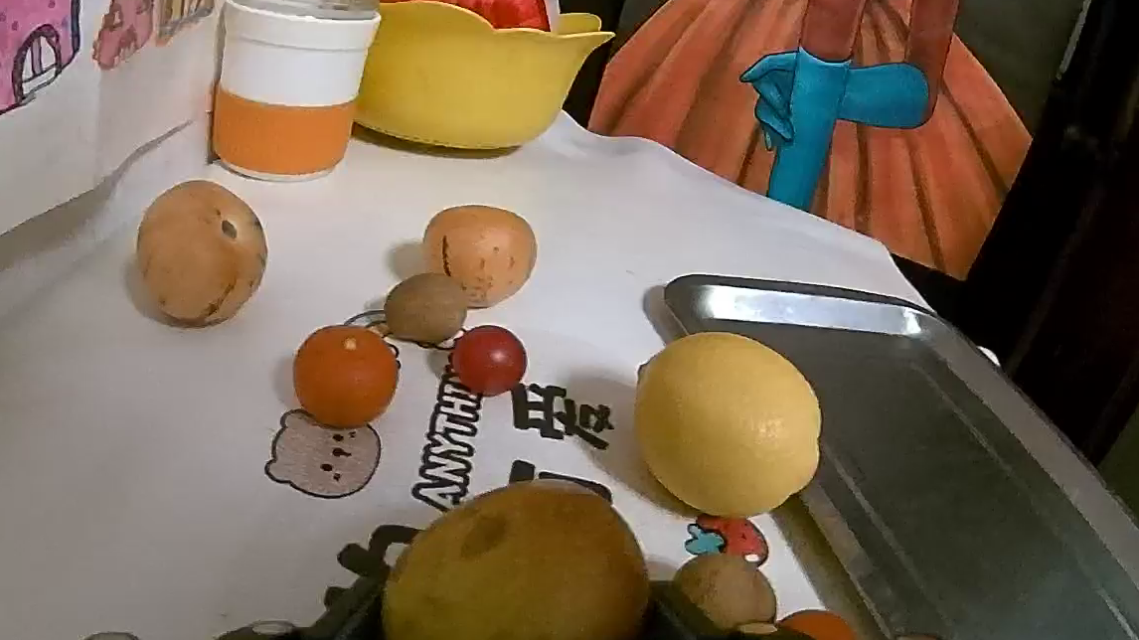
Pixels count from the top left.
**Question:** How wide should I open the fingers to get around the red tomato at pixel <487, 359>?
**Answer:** About 2.4 cm across.

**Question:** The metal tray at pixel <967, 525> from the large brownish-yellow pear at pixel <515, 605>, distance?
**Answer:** It's about 23.4 cm.

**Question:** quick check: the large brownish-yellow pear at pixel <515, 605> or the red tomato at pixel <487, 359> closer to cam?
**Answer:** The large brownish-yellow pear is in front.

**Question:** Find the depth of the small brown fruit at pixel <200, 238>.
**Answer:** 22.4 cm.

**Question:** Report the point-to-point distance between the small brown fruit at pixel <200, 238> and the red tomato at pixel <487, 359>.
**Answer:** Roughly 10.5 cm.

